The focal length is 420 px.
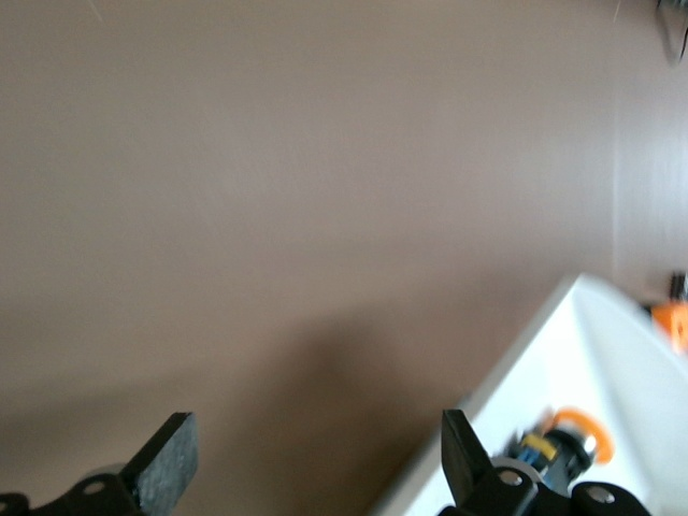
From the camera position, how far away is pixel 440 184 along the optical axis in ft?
1.64

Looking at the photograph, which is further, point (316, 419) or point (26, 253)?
point (316, 419)

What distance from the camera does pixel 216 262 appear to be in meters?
0.36

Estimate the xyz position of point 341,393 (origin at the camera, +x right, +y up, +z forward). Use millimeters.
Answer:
(-6, -139, 442)

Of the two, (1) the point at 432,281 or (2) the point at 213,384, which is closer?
(2) the point at 213,384

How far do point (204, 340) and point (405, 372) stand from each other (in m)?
0.24

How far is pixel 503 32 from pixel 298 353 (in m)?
0.49

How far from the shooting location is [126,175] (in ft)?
1.05

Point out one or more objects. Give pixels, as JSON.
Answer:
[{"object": "drawer", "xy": [602, 355]}]

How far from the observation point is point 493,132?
1.789 feet

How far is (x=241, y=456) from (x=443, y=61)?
0.48 metres

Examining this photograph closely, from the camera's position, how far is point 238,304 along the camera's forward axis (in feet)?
1.23

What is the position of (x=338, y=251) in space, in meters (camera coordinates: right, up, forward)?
(-0.010, 0.012, 0.429)

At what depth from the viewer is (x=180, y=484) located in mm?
135

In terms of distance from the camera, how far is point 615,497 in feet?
0.30

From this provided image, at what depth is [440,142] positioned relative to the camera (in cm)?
49.7

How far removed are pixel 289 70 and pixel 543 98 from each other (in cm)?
40.1

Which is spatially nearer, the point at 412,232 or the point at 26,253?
the point at 26,253
